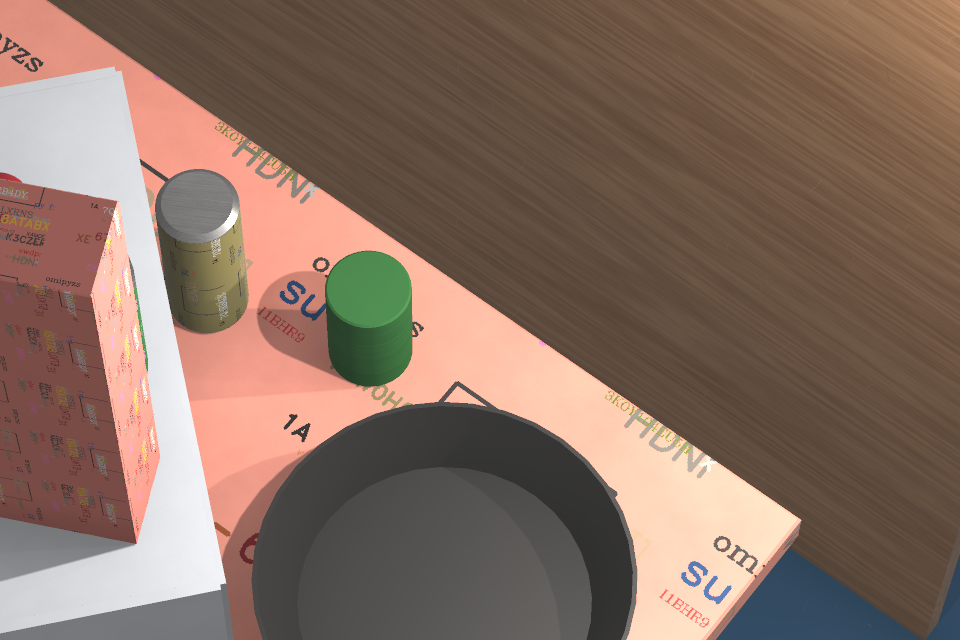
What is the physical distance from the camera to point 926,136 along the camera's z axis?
252.0 centimetres

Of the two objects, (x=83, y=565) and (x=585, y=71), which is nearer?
(x=83, y=565)

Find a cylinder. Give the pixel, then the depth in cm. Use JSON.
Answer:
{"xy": [369, 318], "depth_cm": 237.0}

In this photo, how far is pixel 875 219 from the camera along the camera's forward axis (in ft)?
8.711

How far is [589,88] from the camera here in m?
2.792

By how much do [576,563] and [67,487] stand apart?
1.538ft

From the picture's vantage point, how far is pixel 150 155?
252.2cm

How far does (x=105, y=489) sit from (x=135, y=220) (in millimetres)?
211

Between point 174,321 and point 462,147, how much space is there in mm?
599

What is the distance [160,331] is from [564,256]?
955mm

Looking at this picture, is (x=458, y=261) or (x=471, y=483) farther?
(x=458, y=261)

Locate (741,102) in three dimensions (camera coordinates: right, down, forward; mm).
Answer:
(184, -153, 2654)

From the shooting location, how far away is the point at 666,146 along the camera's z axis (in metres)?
2.782

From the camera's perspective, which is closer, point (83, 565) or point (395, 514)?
point (83, 565)

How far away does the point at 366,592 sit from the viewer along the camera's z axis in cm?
237.7

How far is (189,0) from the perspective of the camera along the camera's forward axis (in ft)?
10.344

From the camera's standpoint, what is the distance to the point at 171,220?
7.703 feet

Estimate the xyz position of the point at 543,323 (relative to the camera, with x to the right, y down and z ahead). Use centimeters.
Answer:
(5.4, 0.3, 318.1)
